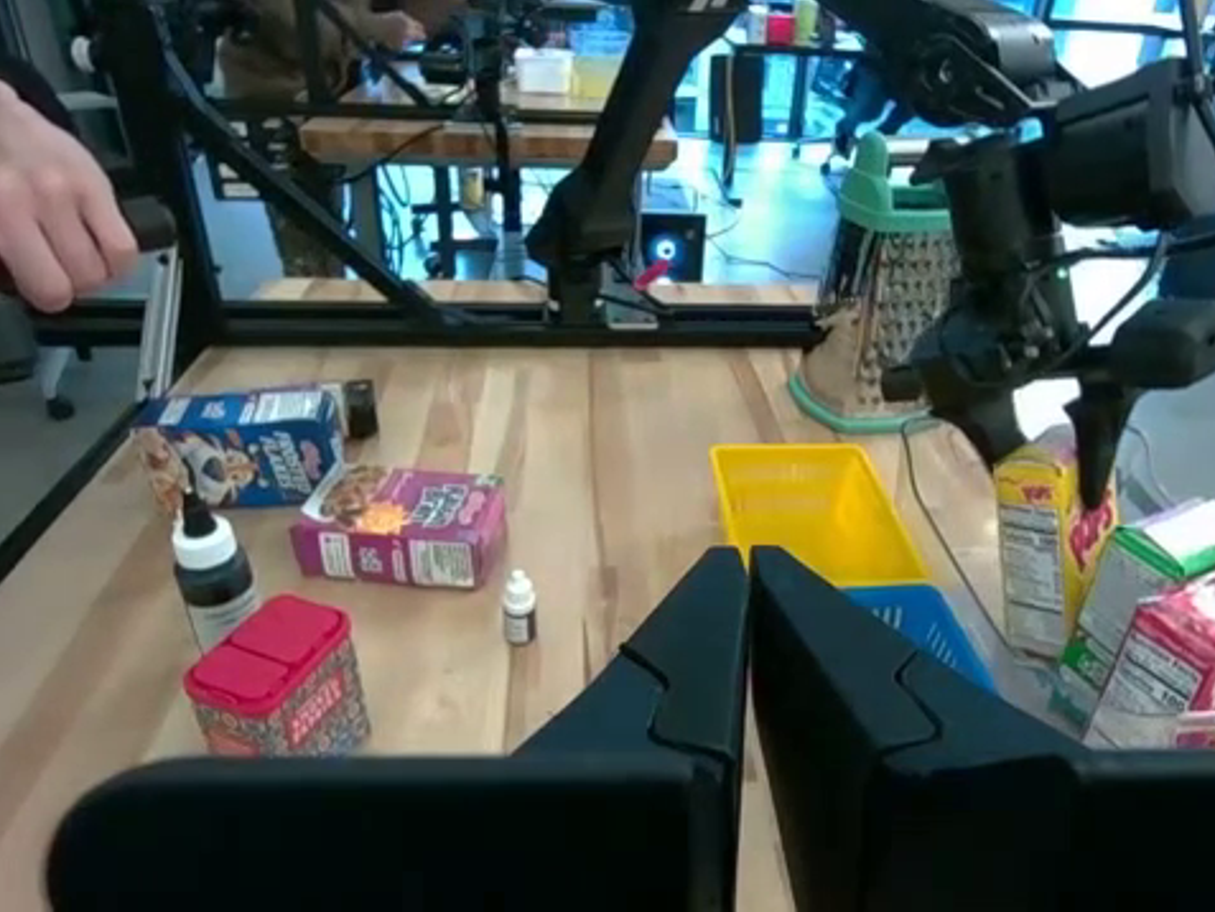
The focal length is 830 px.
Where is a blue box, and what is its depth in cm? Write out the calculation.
Location: (248, 441)
Edge pixels: (234, 394), (242, 506)
Apparent span = sqrt((242 - 234)**2 + (506 - 394)**2) = 112 px
Real span ~ 7.9 cm
Depth = focal length * real span / apparent span = 830 * 7.9 / 112 = 58.5 cm
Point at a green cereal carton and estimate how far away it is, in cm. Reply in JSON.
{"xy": [1193, 538], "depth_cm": 39.6}
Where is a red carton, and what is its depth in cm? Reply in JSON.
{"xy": [271, 686], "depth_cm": 35.5}
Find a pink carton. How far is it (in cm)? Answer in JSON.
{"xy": [401, 526], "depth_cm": 51.6}
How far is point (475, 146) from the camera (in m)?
1.632
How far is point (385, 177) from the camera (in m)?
1.864
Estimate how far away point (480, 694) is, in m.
0.461
